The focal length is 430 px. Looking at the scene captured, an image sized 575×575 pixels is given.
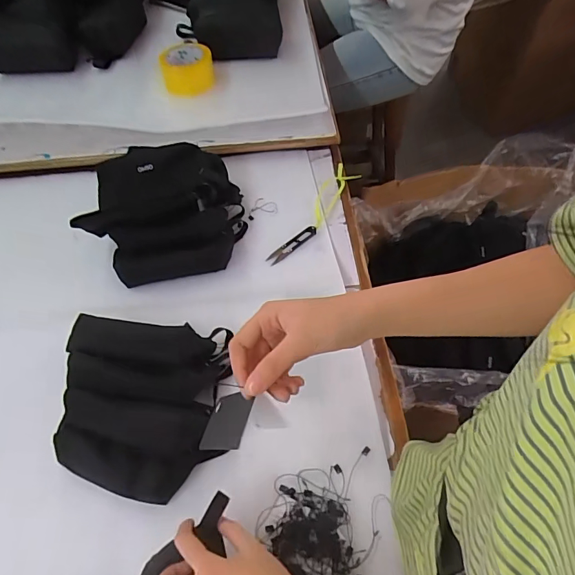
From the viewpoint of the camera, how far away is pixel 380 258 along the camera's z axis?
1.230m

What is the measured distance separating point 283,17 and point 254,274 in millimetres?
721

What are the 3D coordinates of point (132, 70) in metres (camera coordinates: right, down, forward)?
(-0.327, -0.458, 0.914)

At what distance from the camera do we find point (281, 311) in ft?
1.186

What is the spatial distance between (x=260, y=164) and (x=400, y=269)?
0.583 m

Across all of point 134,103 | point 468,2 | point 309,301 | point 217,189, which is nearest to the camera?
point 309,301

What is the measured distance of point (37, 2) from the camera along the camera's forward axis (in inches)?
37.83

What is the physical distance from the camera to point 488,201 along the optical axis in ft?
3.723

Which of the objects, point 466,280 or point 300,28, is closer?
point 466,280

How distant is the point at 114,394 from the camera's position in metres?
0.535

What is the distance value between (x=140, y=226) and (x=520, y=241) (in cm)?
102.4

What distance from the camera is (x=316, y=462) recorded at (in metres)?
0.539

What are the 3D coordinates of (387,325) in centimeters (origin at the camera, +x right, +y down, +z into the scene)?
(8.5, 3.2, 37.1)

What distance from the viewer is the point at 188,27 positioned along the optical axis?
1.073 meters

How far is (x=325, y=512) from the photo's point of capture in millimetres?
504

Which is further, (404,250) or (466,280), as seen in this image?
(404,250)

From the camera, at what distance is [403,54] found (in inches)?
45.63

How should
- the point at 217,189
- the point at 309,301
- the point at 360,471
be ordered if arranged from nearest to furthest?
1. the point at 309,301
2. the point at 360,471
3. the point at 217,189

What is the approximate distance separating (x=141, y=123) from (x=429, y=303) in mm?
687

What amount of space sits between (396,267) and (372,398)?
722 mm

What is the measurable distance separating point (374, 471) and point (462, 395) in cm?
35.7

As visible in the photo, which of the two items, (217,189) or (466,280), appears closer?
(466,280)

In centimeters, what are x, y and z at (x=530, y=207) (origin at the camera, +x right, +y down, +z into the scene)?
(66.1, -21.7, 118.3)
